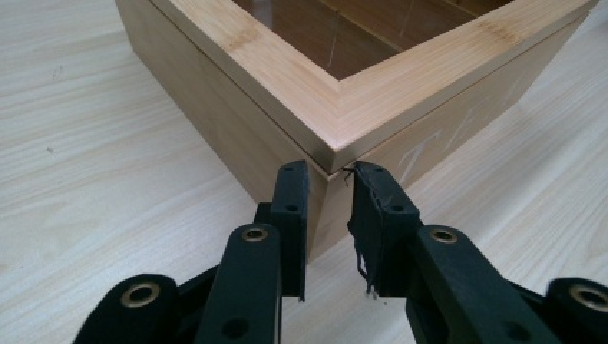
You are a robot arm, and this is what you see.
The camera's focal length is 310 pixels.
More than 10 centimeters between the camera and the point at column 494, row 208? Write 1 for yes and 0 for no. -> 1
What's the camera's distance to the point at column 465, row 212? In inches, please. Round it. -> 7
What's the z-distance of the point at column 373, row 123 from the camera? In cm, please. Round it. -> 9
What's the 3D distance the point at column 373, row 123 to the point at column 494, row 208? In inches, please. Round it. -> 6
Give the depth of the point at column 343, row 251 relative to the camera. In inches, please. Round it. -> 6
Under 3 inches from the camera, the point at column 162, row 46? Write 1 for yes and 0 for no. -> 0
